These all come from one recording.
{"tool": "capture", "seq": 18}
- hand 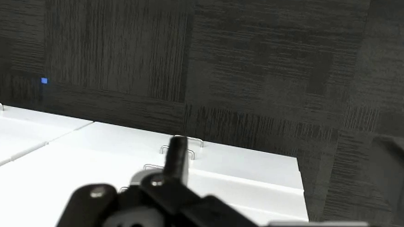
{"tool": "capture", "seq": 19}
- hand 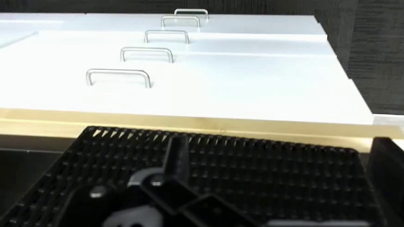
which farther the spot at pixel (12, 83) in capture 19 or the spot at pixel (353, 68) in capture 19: The spot at pixel (353, 68) in capture 19.
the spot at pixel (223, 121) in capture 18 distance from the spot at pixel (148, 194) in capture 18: 1.26 metres.
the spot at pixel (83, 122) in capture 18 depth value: 1.33 metres.
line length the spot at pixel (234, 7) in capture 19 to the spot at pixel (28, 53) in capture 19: 0.72 metres.
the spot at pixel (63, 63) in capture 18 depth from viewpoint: 1.46 metres.
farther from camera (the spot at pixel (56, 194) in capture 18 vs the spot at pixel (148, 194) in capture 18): The spot at pixel (56, 194) in capture 18.
